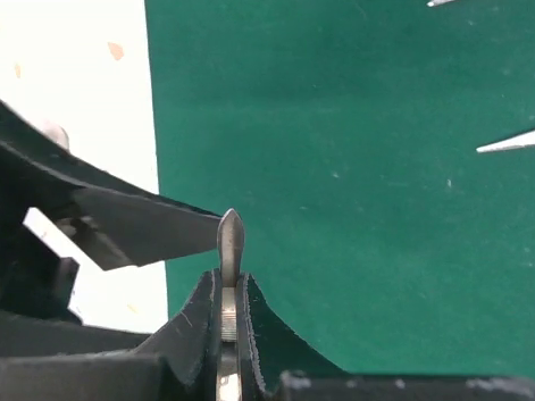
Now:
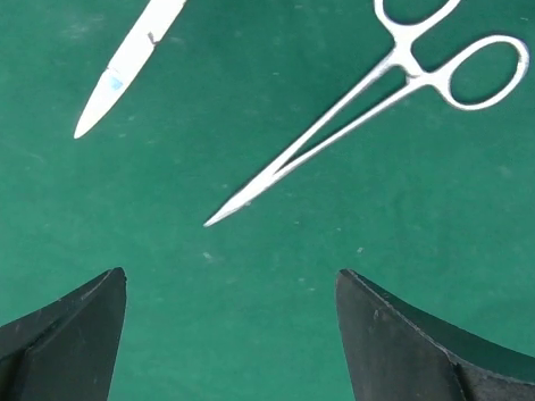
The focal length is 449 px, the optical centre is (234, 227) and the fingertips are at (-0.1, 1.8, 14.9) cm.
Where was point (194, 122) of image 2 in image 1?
out of view
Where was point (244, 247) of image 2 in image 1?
[496, 189]
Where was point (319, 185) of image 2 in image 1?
out of view
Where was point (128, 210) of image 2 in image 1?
[407, 106]
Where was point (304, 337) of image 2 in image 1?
[475, 313]
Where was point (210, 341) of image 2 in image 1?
[374, 275]
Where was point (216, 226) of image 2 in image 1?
[486, 156]
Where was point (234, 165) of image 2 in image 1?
out of view
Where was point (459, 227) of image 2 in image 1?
out of view
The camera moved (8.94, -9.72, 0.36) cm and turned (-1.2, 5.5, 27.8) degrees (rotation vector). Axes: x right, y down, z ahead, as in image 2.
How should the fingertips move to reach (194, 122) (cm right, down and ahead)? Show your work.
Same point in image 1: out of view, so can't triangulate
Depth ≈ 20.7 cm
Right of the camera = (x - centre x) · depth / focal length = (194 - 234) · 20.7 / 449 = -1.8 cm
Down from the camera = (y - centre y) · depth / focal length = (122 - 227) · 20.7 / 449 = -4.8 cm
From the fingertips = (right, down, depth) - fingertips = (-1.8, -4.8, 20.7) - (-0.1, 1.8, 14.9) = (-1.7, -6.6, 5.8) cm
Between the fingers? no
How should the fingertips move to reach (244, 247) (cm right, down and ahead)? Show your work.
Same point in image 1: (496, 189)
Lens distortion: small
Corrected for the turn = (496, 189) rotated by (1.2, -5.5, -27.8) degrees = (396, 79)
Disparity in y = 79 - 247 = -168 px
Pixels from centre = 79 - 227 = -148 px
Depth = (focal length · move down - pixels from centre · move ahead) / disparity = (449 · (-9.72) - (-148) · 0.36) / (-168) = (-4364.28 - (-53.28)) / (-168) = -4311 / (-168) = 25.7 cm
Right of the camera = (x - centre x) · depth / focal length = (244 - 234) · 25.7 / 449 = 0.6 cm
Down from the camera = (y - centre y) · depth / focal length = (247 - 227) · 25.7 / 449 = 1.1 cm
From the fingertips = (right, down, depth) - fingertips = (0.6, 1.1, 25.7) - (-0.1, 1.8, 14.9) = (0.7, -0.7, 10.8) cm
Between the fingers? no
